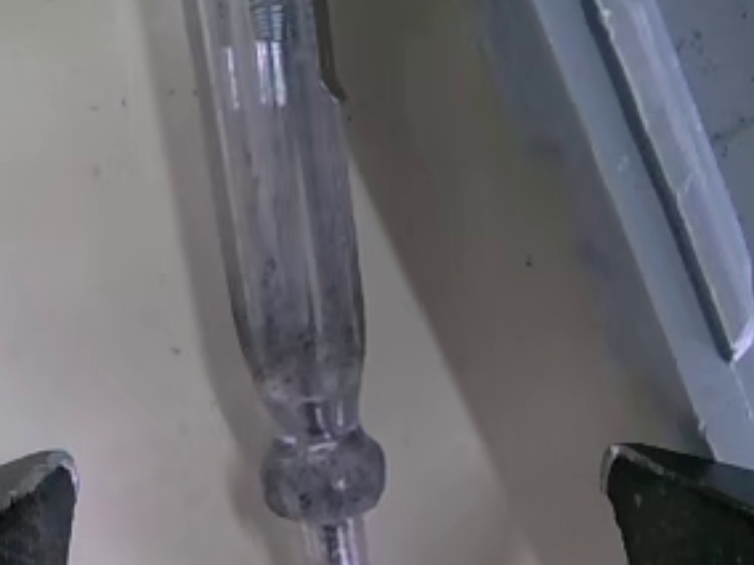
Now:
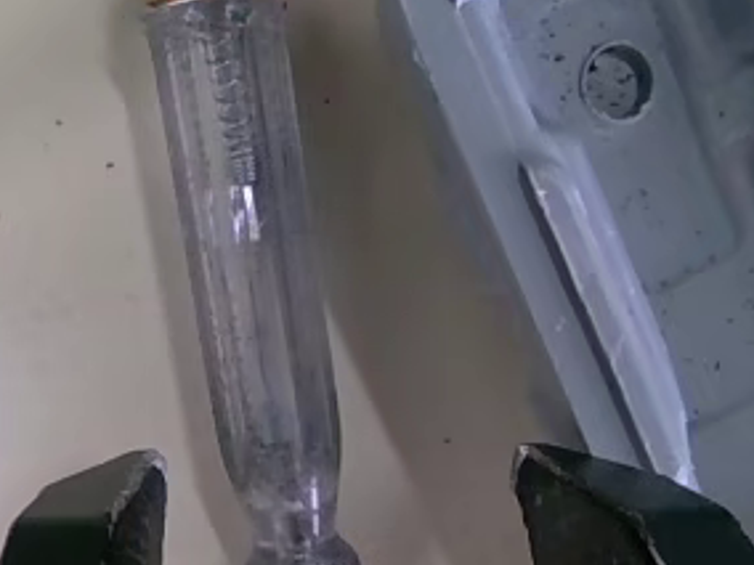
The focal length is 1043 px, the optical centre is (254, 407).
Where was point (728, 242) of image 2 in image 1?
out of view
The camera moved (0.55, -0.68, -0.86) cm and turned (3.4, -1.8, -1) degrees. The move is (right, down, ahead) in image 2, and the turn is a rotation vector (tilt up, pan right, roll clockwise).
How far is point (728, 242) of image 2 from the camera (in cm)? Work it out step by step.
Match in image 1: out of view, so can't triangulate
Depth by eye ≈ 10.9 cm
